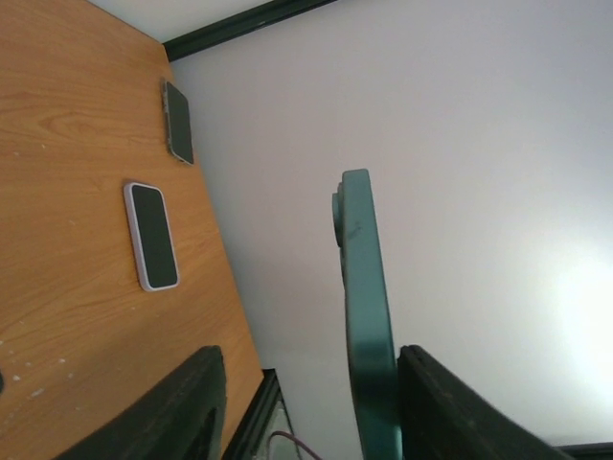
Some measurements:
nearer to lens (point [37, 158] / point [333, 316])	point [37, 158]
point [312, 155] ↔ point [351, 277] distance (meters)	0.702
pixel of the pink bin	Not in the image.
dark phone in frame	Yes.
